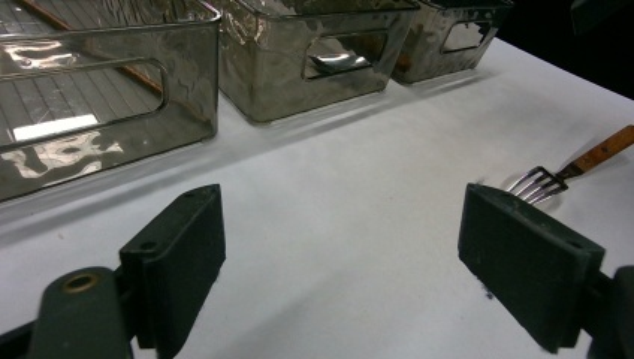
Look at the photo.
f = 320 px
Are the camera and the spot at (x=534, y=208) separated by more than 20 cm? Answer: no
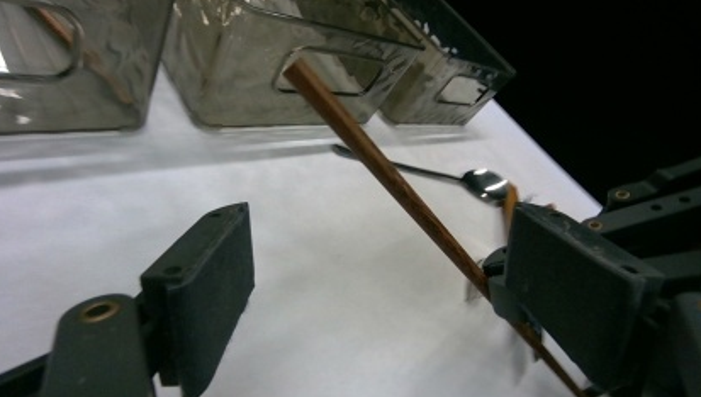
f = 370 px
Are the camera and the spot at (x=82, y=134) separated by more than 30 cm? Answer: no
